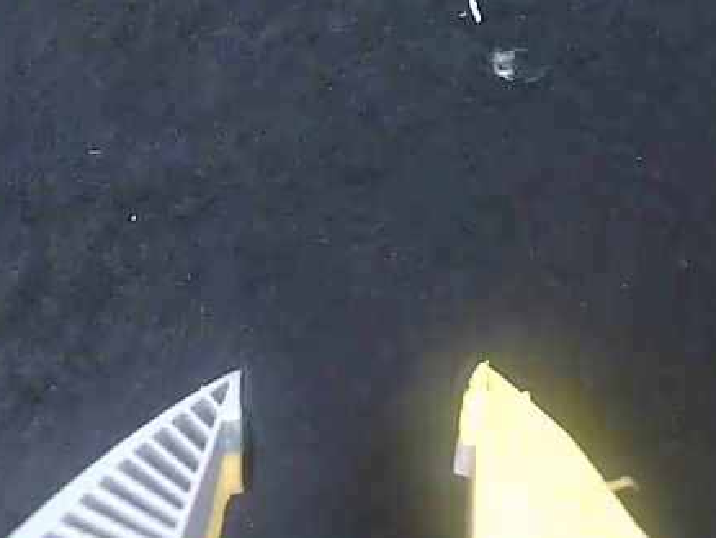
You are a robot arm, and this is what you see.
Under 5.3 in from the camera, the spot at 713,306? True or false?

false

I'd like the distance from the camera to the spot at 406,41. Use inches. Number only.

7.4

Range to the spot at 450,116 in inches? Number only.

7.4

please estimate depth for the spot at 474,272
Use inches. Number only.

7.2

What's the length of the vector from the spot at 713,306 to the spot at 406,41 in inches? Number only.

4.0

